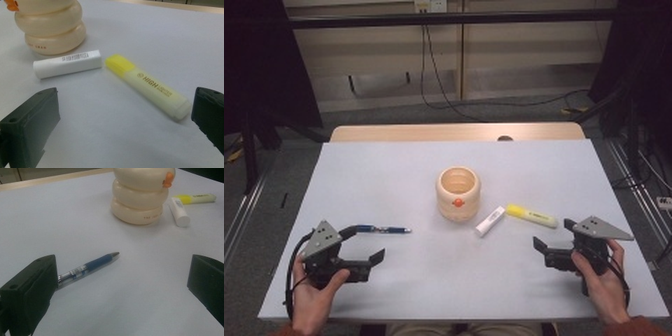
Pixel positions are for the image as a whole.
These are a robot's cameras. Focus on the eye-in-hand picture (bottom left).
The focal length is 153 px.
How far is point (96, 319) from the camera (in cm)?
16.0
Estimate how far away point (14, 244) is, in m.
0.23
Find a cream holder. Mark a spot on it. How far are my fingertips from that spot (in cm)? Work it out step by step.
Where the fingertips would meet: pixel (120, 262), depth ~ 11.4 cm
Cream holder: pixel (138, 197), depth ~ 24.5 cm
Forward = object depth - fingertip depth = 24.5 - 11.4 = 13.1 cm
Right of the fingertips ~ 4.1 cm
Down from the fingertips ~ -9.5 cm
Straight-line distance = sqrt(forward**2 + right**2 + down**2) = sqrt(13.1**2 + 4.1**2 + (-9.5)**2) = 16.7 cm
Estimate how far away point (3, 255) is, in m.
0.21
